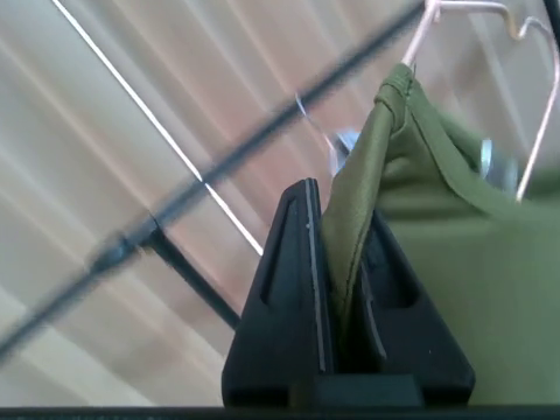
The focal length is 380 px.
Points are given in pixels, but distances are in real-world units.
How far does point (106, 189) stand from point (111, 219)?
5.2 cm

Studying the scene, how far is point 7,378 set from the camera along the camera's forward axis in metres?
0.65

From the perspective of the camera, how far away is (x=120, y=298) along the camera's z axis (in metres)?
0.67

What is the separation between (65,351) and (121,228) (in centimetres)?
24.4

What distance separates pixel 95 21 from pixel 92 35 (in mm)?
19

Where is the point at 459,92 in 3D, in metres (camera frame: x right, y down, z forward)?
(0.383, -0.251, 0.787)

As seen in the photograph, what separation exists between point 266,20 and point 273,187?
0.28 m

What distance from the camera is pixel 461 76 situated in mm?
775

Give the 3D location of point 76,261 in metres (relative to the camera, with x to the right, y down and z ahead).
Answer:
(-0.328, 0.084, 0.620)

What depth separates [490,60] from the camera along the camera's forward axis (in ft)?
2.58

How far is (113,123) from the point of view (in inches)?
23.17

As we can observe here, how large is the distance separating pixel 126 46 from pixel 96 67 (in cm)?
5.4

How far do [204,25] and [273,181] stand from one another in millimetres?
281

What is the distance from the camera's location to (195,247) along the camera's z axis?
0.69 metres

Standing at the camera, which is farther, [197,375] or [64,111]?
[197,375]

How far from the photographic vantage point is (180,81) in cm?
60.4

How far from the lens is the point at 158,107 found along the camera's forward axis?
606mm

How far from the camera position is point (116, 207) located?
62.6cm

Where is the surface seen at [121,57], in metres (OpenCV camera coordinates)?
(-0.234, -0.227, 0.568)
